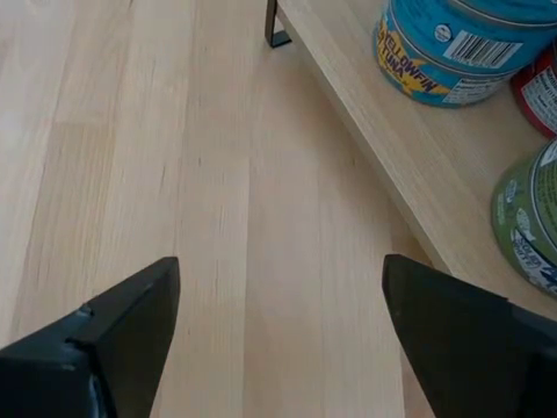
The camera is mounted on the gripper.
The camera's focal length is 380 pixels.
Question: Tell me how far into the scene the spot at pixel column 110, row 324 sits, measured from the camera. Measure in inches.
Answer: Its depth is about 2.5 inches.

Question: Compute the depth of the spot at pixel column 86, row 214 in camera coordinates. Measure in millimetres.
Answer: I'd say 238 millimetres.

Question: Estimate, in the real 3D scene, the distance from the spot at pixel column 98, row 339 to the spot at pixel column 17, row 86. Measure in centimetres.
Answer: They're about 28.1 centimetres apart.

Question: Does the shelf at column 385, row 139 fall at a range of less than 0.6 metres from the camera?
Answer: yes

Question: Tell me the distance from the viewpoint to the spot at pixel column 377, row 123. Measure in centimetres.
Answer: About 22.8 centimetres.

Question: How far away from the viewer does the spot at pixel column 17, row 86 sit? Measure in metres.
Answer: I'd say 0.260 metres.

